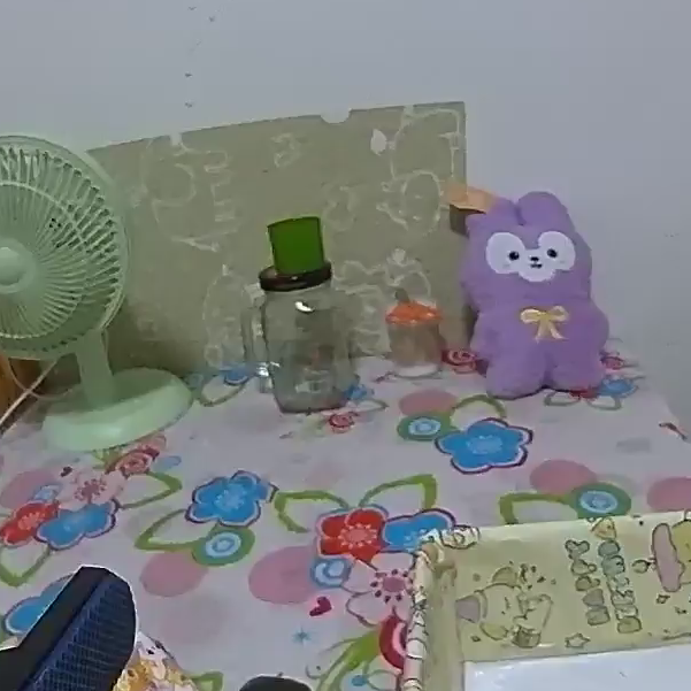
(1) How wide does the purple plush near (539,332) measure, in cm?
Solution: approximately 12.2 centimetres
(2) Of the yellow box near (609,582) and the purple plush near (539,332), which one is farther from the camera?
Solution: the purple plush
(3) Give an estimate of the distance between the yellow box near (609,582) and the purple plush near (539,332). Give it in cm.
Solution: approximately 37.2 centimetres
